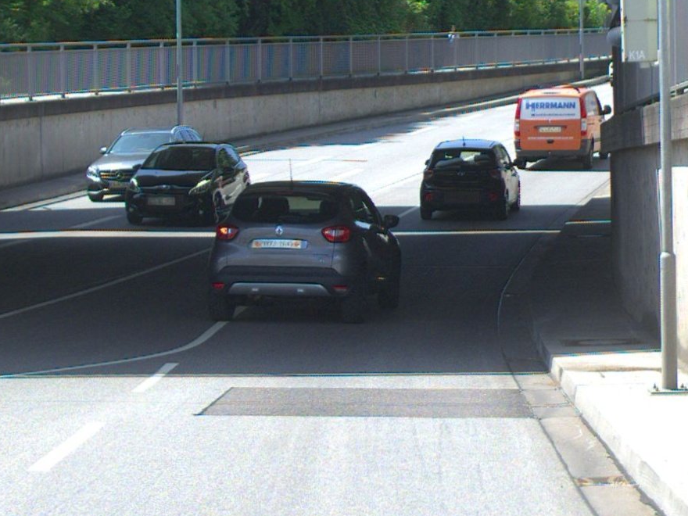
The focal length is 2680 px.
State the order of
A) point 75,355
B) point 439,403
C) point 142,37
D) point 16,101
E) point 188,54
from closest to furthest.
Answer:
1. point 439,403
2. point 75,355
3. point 16,101
4. point 188,54
5. point 142,37

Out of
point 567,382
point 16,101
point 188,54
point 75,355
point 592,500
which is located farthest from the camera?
point 188,54

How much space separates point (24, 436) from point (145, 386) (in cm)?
425

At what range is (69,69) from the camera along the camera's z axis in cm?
6231

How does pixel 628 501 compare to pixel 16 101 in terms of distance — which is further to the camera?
pixel 16 101

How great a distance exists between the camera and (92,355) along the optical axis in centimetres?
2525

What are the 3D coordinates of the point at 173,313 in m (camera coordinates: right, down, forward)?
(-1.96, 0.64, 30.95)

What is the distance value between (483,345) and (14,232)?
2176 centimetres

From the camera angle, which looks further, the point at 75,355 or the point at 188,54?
the point at 188,54

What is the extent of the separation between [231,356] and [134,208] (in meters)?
28.2

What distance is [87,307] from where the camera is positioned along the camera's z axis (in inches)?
1271

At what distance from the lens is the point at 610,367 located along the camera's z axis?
22078 mm

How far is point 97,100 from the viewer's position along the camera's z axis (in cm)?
6361

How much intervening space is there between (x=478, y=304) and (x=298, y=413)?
13063mm

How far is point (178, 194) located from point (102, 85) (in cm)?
1561

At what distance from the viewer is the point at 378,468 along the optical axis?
16.0 meters

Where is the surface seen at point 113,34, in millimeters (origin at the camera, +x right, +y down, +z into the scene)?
(-6521, -6263, 75972)

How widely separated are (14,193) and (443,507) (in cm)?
4390

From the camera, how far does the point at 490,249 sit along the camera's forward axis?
142 ft

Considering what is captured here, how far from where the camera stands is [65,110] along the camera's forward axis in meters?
61.6

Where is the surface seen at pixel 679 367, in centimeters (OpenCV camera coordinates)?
(276, 90, 2194)

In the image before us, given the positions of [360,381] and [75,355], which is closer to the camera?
[360,381]

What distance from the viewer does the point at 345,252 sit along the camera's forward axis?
29.2 meters
